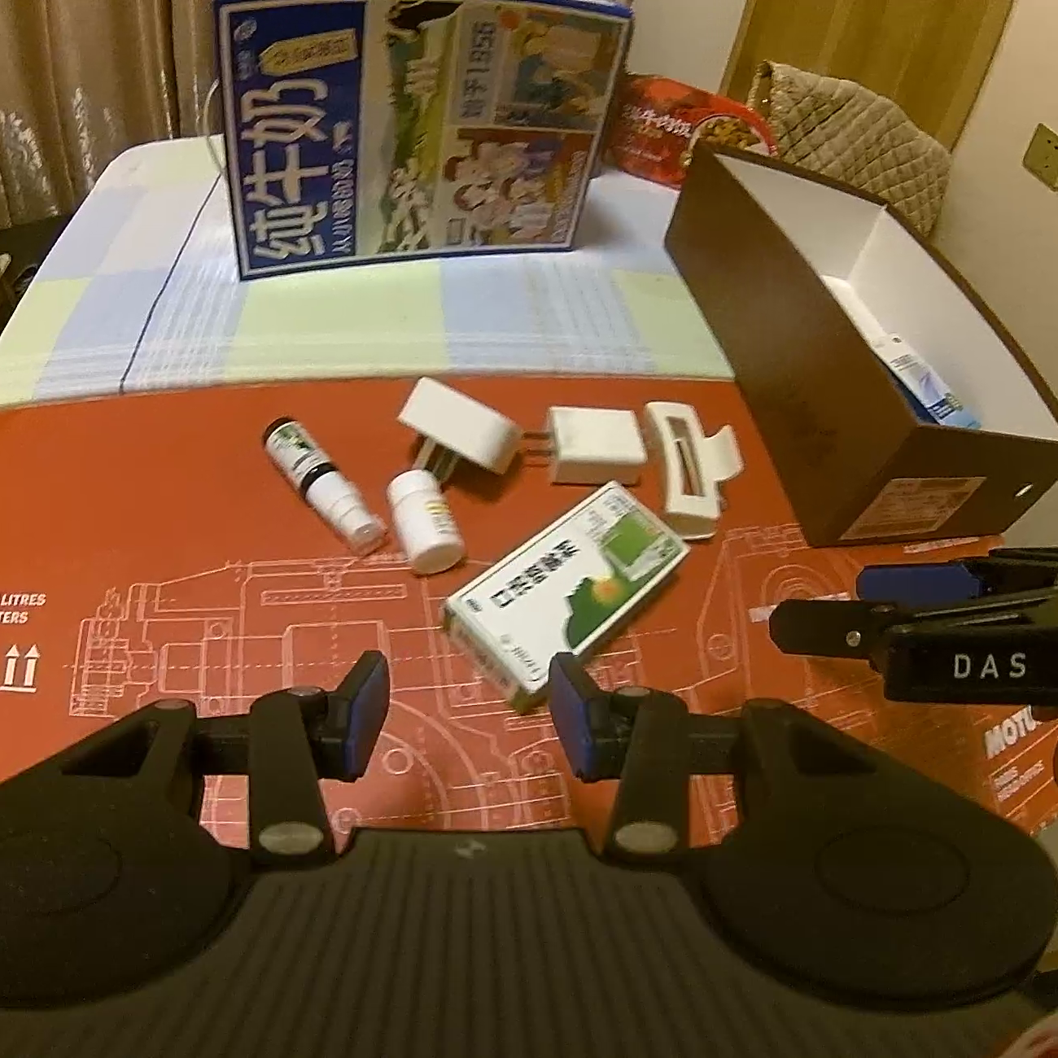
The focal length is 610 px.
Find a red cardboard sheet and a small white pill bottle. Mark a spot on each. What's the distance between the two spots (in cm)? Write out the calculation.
Red cardboard sheet: at (122, 553), depth ≈ 28.4 cm
Small white pill bottle: at (430, 538), depth ≈ 28.1 cm
Gap across the image ≈ 16.5 cm
Depth gap = 28.4 - 28.1 = 0.3 cm
Total distance = √(gap across the image² + depth gap²) = √(16.5² + 0.3²) = 16.5 cm
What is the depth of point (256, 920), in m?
0.046
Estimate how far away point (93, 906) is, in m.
0.042
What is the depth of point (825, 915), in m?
0.042
